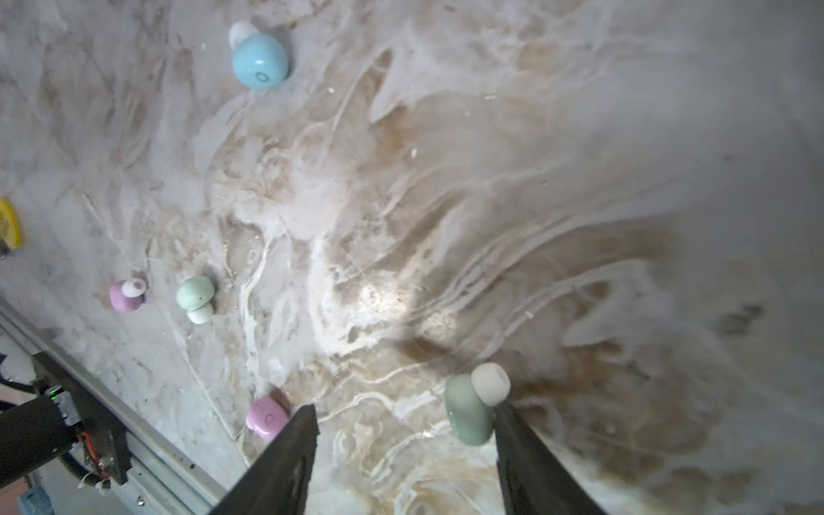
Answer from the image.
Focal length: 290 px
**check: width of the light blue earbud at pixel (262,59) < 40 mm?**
Yes

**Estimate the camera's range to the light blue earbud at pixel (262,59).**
Depth: 103 mm.

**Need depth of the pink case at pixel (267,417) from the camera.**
Roughly 149 mm from the viewpoint.

